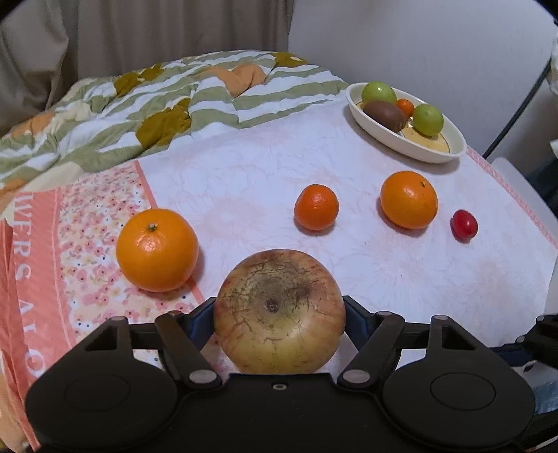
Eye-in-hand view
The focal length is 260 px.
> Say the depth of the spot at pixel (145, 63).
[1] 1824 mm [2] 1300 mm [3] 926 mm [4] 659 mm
[3]
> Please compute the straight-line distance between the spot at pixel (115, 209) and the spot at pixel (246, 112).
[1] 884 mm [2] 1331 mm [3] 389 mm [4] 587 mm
[4]
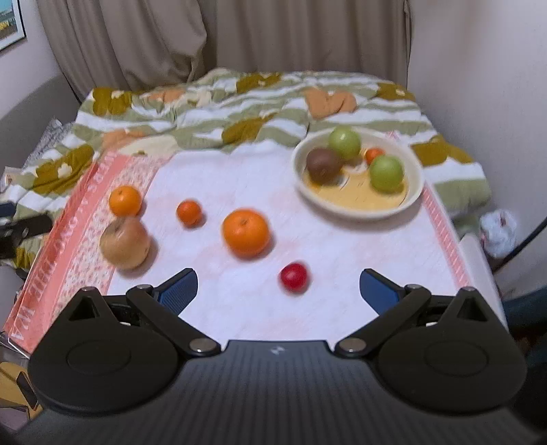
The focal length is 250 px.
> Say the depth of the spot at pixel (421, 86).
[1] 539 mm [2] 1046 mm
[2]
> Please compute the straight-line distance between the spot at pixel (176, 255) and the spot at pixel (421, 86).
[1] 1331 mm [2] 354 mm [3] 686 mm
[1]
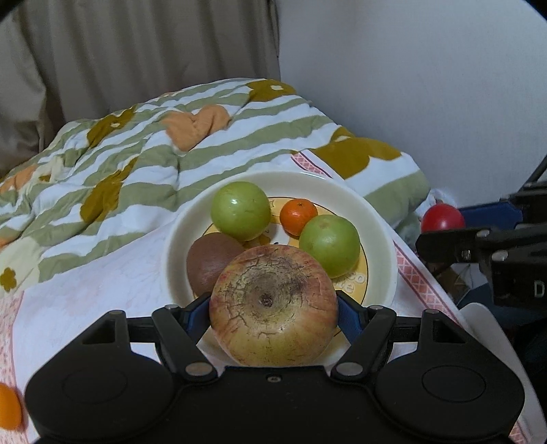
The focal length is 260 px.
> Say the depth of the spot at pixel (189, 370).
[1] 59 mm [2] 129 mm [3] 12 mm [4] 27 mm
[1]
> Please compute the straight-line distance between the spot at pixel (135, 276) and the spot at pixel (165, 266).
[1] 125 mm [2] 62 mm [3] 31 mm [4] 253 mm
[2]
